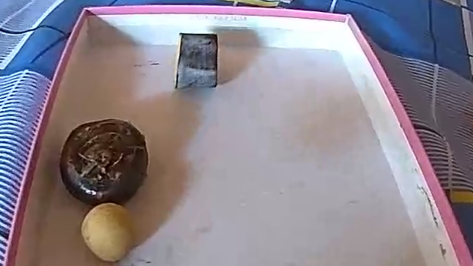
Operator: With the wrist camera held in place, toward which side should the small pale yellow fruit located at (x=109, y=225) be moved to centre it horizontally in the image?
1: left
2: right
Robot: 2
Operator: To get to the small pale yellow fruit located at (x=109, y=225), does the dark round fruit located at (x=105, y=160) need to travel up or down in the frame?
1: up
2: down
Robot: 2
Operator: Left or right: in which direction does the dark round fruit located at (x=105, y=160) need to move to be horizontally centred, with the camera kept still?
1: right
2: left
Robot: 1
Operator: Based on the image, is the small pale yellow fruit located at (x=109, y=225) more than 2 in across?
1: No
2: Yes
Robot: 1
